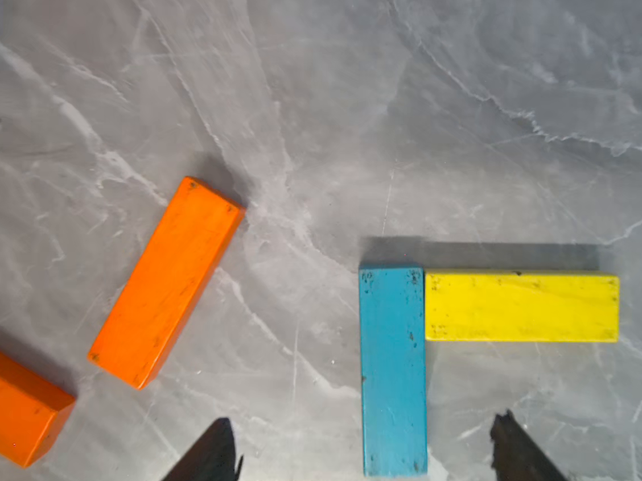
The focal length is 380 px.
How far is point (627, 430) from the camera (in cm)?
19.3
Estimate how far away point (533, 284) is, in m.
0.18
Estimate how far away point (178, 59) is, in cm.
18.6
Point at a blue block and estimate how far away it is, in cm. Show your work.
Location: (390, 287)
Edges: (361, 372), (424, 370)
Span in pixels = sqrt((424 - 361)^2 + (372 - 370)^2) = 63 px
True span ≈ 2.9 cm
Distance from the camera = focal length * true span / span in pixels = 380 * 2.9 / 63 = 17.5 cm
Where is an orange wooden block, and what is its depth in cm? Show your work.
Location: (189, 242)
Edges: (116, 376), (215, 193)
Span in pixels = sqrt((215 - 116)^2 + (376 - 193)^2) = 208 px
True span ≈ 8.9 cm
Distance from the camera = focal length * true span / span in pixels = 380 * 8.9 / 208 = 16.3 cm
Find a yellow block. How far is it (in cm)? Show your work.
Location: (481, 306)
Edges: (424, 305), (618, 307)
Span in pixels = sqrt((618 - 424)^2 + (307 - 305)^2) = 194 px
True span ≈ 9.0 cm
Distance from the camera = focal length * true span / span in pixels = 380 * 9.0 / 194 = 17.6 cm
